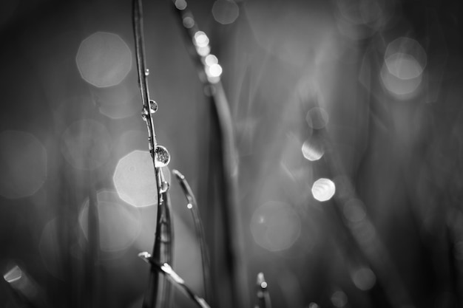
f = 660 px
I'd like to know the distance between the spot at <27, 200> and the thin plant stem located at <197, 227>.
6 centimeters
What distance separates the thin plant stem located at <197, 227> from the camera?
9 centimeters
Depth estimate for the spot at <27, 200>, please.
14 centimeters
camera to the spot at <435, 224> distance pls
11 centimeters
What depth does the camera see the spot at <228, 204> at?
10 centimeters
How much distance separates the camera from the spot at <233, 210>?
10 centimeters
